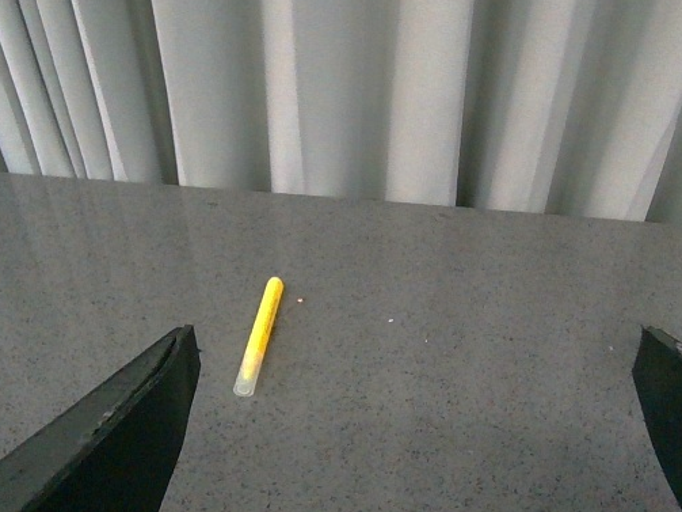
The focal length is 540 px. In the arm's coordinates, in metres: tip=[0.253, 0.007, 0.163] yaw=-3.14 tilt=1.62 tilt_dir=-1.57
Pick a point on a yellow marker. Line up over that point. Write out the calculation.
Yellow marker: pixel (246, 382)
Spot straight below the gripper: below the picture
Error right in the picture ≈ -0.092 m
Error up in the picture ≈ 0.234 m
Picture right, in the arm's axes = (cos(yaw), sin(yaw)) = (cos(-3.14), sin(-3.14)) = (-1.000, -0.002)
Picture up, in the arm's axes = (-sin(yaw), cos(yaw)) = (0.002, -1.000)
Move = error right × picture right + error up × picture up = -0.092 × (-1.000, -0.002) + 0.234 × (0.002, -1.000) = (0.092, -0.234) m
New position = tip + move = (0.253, 0.007) + (0.092, -0.234) = (0.345, -0.227) m
Length of the move = √(0.092² + (-0.234)²) = 0.251 m
Lined up to begin with (within 0.02 m)? 0.251 ≥ 0.02, so no
